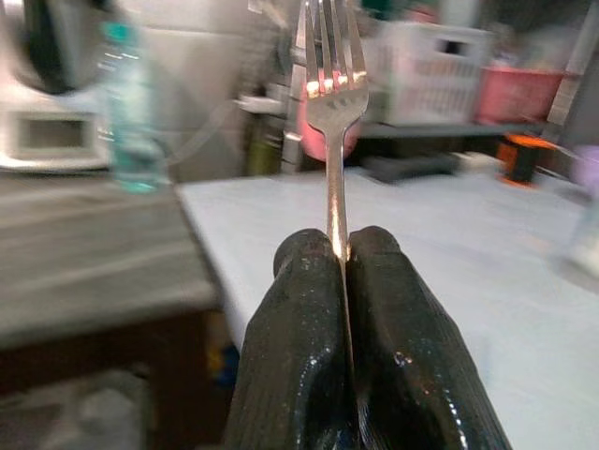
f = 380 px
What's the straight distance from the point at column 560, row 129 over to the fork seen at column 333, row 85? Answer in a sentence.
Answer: The vector from the point at column 560, row 129 to the fork seen at column 333, row 85 has a length of 118.4cm.
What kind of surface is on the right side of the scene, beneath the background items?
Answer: It is a plain white tabletop.
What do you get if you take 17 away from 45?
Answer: Taking 17 away from 45 leaves 28.
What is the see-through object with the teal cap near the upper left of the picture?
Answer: A clear plastic bottle
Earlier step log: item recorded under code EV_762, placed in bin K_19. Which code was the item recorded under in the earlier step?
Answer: EV_762
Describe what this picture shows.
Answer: Two black gripper fingers hold a metal fork upright in front of a blurry white table, with baskets, a clear bottle and other household items in the background.
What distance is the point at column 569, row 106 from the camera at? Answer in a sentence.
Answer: The distance from the camera to the point at column 569, row 106 is 102.1cm.
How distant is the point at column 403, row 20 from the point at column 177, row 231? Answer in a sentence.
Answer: Between the point at column 177, row 231 and the point at column 403, row 20, the distance is 65.5cm.
